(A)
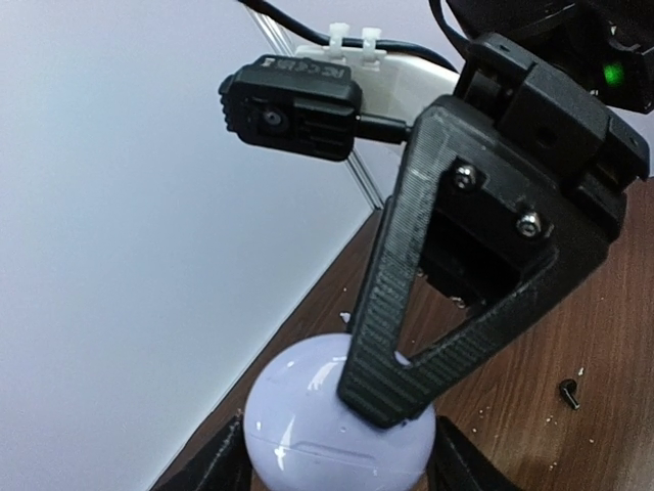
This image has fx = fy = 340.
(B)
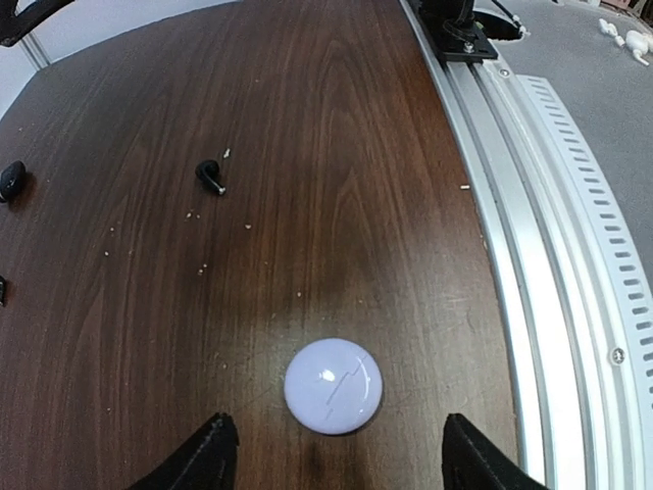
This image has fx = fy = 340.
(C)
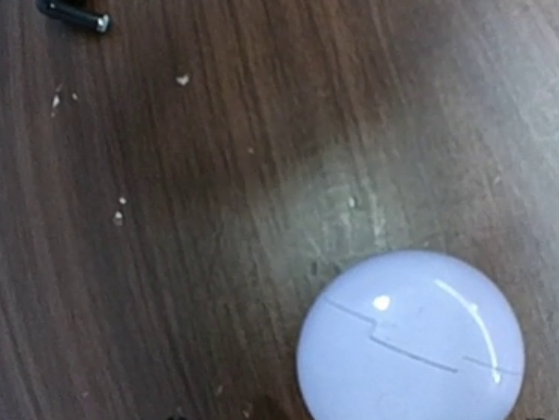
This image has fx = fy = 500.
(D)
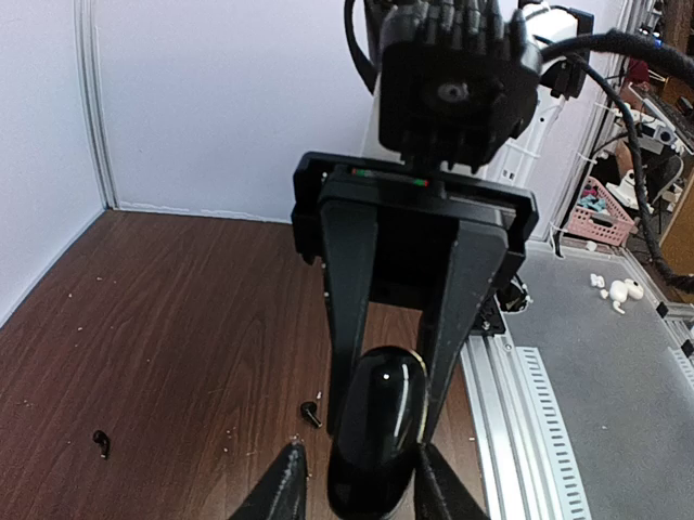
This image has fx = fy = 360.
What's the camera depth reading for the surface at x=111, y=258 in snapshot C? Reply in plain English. Judging by eye, the surface at x=111, y=258 in snapshot C is 143 millimeters from the camera.
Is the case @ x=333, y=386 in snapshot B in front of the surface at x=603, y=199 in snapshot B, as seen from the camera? yep
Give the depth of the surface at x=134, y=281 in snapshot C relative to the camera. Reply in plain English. Looking through the camera, the surface at x=134, y=281 in snapshot C is about 140 millimeters away.
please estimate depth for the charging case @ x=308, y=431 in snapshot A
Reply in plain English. The scene depth at the charging case @ x=308, y=431 in snapshot A is 73 millimeters.
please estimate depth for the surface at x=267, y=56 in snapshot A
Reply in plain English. The camera sees the surface at x=267, y=56 in snapshot A at a depth of 116 millimeters.
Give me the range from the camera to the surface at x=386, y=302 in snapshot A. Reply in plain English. The surface at x=386, y=302 in snapshot A lies at roughly 78 millimeters from the camera.
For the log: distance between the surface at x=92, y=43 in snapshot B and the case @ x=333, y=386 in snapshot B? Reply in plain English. Between the surface at x=92, y=43 in snapshot B and the case @ x=333, y=386 in snapshot B, the distance is 757 millimeters.
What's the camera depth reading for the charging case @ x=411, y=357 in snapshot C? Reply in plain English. Relative to the camera, the charging case @ x=411, y=357 in snapshot C sits at a depth of 98 millimeters.
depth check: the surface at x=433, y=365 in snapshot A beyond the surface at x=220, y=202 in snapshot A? nope
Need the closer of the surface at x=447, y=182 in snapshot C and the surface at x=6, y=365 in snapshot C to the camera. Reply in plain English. Measured from the camera, the closer of the surface at x=447, y=182 in snapshot C and the surface at x=6, y=365 in snapshot C is the surface at x=447, y=182 in snapshot C.
